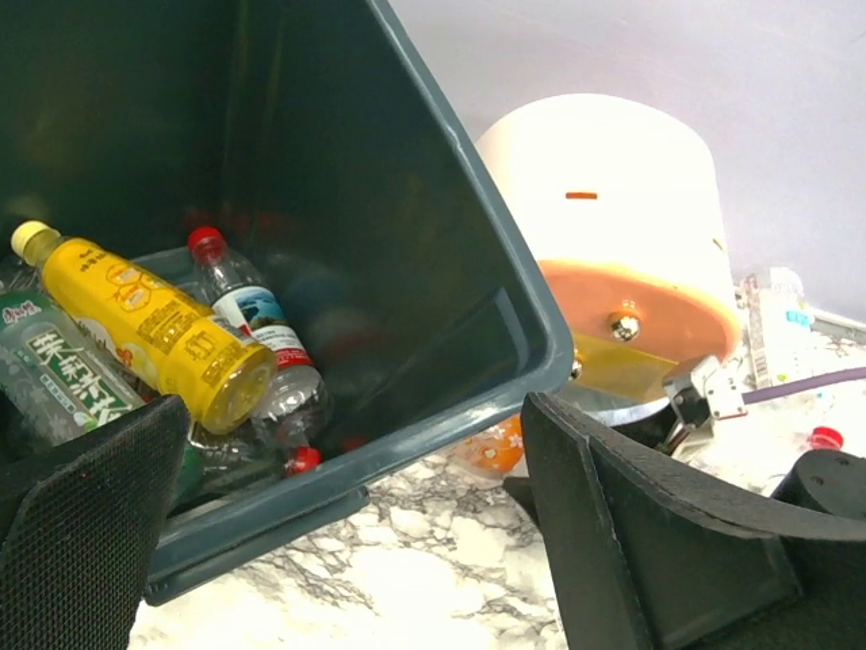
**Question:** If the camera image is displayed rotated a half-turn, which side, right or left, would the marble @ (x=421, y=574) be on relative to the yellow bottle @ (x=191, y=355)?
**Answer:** left

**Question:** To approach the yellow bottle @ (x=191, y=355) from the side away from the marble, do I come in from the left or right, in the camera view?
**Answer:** left

